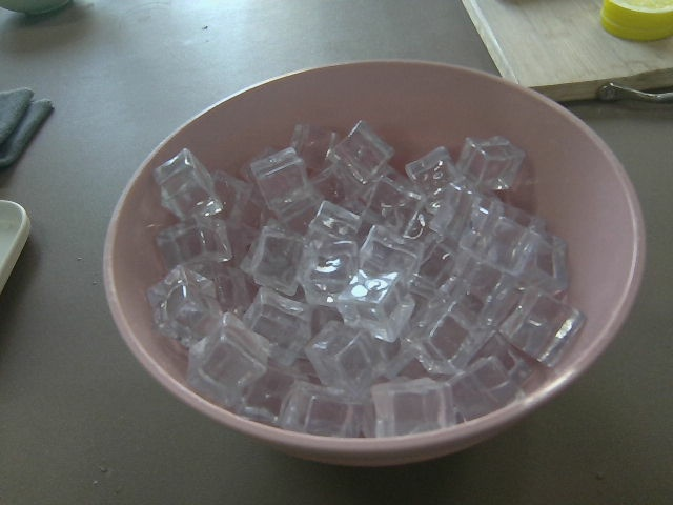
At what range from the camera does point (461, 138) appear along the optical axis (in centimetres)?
25.0

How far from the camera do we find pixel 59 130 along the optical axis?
1.384ft

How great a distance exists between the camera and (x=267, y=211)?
24.3 centimetres

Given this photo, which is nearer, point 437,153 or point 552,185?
point 552,185

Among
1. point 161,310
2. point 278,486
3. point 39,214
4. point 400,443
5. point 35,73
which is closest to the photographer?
point 400,443

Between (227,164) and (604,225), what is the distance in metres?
0.173

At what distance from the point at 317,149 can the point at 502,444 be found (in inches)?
6.66

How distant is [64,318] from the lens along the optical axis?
0.951 feet

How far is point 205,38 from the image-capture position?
508mm

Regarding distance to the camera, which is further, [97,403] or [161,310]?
[97,403]

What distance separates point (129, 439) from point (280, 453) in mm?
76

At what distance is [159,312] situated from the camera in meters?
0.193

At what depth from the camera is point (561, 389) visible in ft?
0.437

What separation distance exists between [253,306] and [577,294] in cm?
13.2

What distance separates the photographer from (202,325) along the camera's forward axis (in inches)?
7.53

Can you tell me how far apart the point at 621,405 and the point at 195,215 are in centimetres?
21.4

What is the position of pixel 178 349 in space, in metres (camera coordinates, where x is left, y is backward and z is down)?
(0.061, -0.189, 0.036)

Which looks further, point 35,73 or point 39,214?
point 35,73

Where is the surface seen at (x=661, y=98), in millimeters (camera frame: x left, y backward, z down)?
(-237, -355, -114)

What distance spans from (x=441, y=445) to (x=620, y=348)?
6.27 inches

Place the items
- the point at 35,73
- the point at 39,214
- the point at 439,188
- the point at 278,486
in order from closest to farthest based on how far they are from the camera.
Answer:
the point at 278,486 → the point at 439,188 → the point at 39,214 → the point at 35,73

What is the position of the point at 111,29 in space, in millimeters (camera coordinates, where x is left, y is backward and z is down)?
(252, -546, -252)

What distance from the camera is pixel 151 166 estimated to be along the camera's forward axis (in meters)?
0.219
